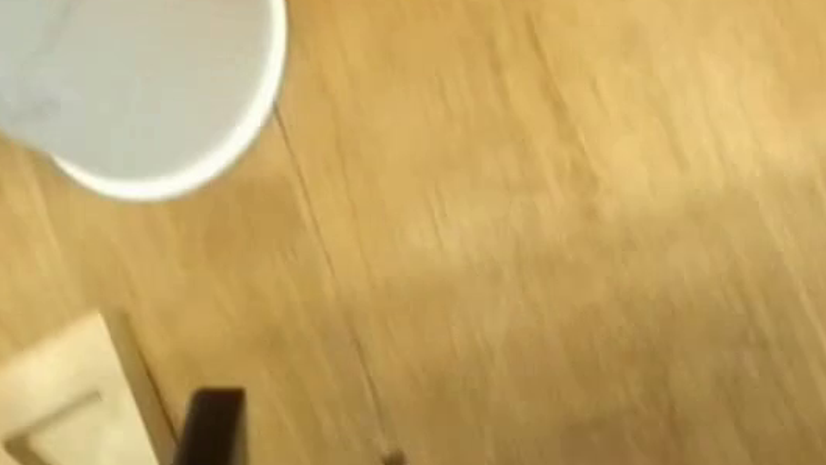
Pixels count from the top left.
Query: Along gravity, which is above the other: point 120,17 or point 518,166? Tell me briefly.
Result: Point 120,17 is higher.
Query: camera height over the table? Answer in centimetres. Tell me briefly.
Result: The camera is at 28.7 centimeters.
